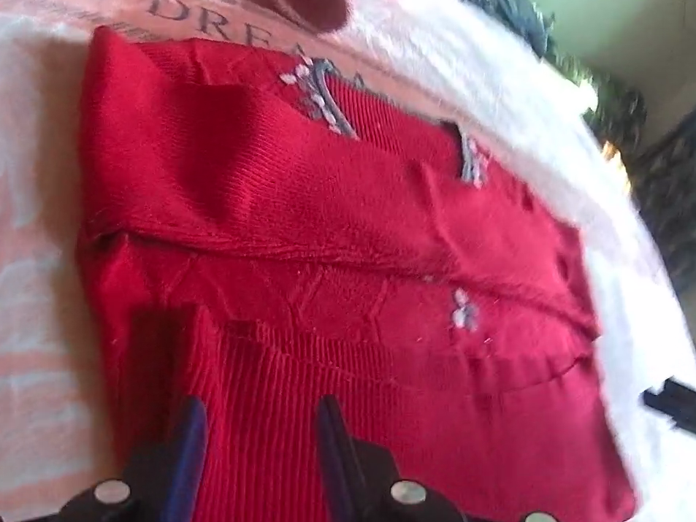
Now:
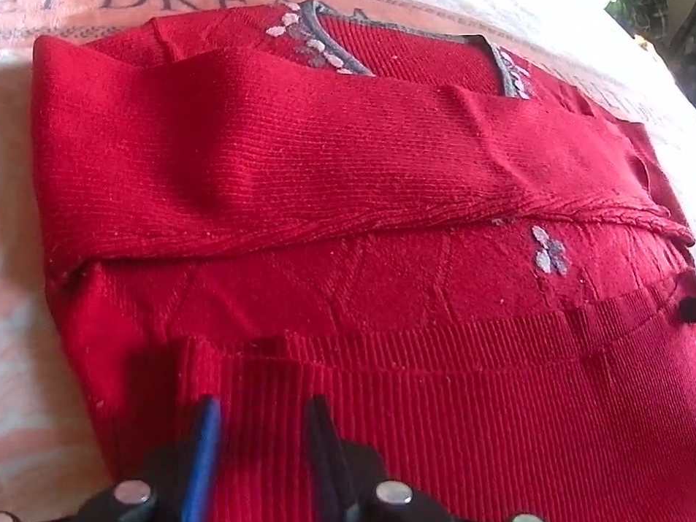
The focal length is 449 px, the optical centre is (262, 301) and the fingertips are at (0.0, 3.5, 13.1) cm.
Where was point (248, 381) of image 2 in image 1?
[223, 350]
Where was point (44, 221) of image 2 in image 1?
[87, 188]
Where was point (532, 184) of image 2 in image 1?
[464, 256]
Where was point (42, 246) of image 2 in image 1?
[82, 208]
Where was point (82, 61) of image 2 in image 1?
[133, 61]
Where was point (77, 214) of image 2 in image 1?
[119, 190]
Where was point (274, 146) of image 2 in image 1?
[271, 178]
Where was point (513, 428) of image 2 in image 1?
[413, 434]
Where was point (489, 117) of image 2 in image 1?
[442, 194]
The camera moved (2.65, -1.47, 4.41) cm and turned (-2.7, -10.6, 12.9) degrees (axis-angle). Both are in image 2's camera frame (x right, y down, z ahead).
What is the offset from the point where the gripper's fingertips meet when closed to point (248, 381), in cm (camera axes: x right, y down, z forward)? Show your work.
Match in image 1: (223, 350)
Lens distortion: small
Without the rotation = (223, 350) rotated by (2.7, 10.6, -12.9) degrees = (315, 327)
Disparity in x = 315 − 248 = 67 px
Pixels from centre = 315 − 262 = 53 px
Depth = (focal length × move right − pixels from centre × move ahead) / disparity = (449 × 2.65 − 53 × 4.41) / 67 = (1189.85 − 233.73) / 67 = 956.12 / 67 = 14.3 cm
Right of the camera = (x − centre x) × depth / focal length = (248 − 262) × 14.3 / 449 = -0.4 cm
Down from the camera = (y − centre y) × depth / focal length = (381 − 301) × 14.3 / 449 = 2.5 cm
Offset = (right, down, depth) − fingertips = (-0.4, 2.5, 14.3) − (0.0, 3.5, 13.1) = (-0.4, -1.0, 1.2) cm
Between the fingers? maybe
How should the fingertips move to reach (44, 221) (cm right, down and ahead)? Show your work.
Match in image 1: (87, 188)
Lens distortion: noticeable, but triangulation still works here
Without the rotation = (87, 188) rotated by (2.7, 10.6, -12.9) degrees = (154, 204)
Disparity in x = 154 − 44 = 110 px
Pixels from centre = 154 − 262 = -108 px
Depth = (focal length × move right − pixels from centre × move ahead) / disparity = (449 × 2.65 − (-108) × 4.41) / 110 = (1189.85 − (-476.28)) / 110 = 1666.13 / 110 = 15.1 cm
Right of the camera ≈ -8.1 cm
Down from the camera ≈ -3.0 cm
Offset = (right, down, depth) − fingertips = (-8.1, -3.0, 15.1) − (0.0, 3.5, 13.1) = (-8.1, -6.5, 2.0) cm
Between the fingers? no
